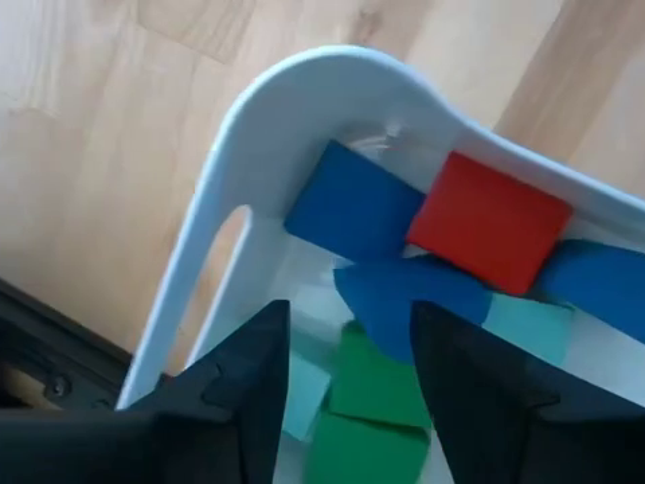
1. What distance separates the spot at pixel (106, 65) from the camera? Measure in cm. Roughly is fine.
17
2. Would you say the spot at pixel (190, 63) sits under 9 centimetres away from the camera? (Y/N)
N
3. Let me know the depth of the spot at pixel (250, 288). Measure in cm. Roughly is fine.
15
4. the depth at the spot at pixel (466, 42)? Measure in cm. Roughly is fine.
15
